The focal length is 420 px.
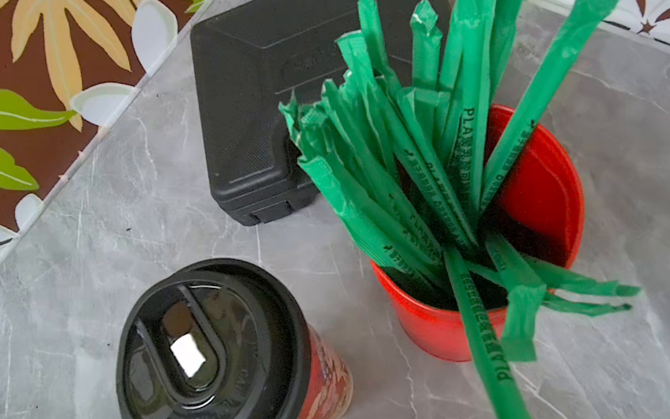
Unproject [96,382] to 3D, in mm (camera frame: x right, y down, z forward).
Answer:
(-219, 150, 379)

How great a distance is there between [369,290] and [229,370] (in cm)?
19.9

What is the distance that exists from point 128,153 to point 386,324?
0.33 metres

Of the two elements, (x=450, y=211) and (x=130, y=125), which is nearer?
(x=450, y=211)

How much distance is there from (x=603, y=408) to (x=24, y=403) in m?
0.50

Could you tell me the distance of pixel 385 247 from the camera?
0.18 meters

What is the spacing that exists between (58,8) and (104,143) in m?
0.13

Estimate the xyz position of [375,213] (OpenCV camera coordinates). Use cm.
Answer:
(1.8, 0.3, 17.8)

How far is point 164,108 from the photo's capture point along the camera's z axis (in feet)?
1.61

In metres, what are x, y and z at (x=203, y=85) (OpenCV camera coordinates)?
(-0.115, -0.099, 0.398)

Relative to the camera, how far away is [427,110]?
0.682ft

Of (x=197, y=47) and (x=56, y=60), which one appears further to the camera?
(x=56, y=60)

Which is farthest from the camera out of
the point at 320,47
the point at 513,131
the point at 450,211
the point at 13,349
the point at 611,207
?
the point at 13,349

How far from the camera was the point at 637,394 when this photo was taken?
0.890 feet

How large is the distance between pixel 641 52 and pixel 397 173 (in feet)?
1.00

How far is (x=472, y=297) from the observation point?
172mm

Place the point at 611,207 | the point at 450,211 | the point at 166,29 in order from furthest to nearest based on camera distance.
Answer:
1. the point at 166,29
2. the point at 611,207
3. the point at 450,211

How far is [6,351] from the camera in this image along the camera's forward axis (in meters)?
0.42

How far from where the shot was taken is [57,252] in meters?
0.45

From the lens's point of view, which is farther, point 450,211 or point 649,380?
point 649,380

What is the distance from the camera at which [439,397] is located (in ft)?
0.99

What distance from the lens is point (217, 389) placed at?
6.36 inches
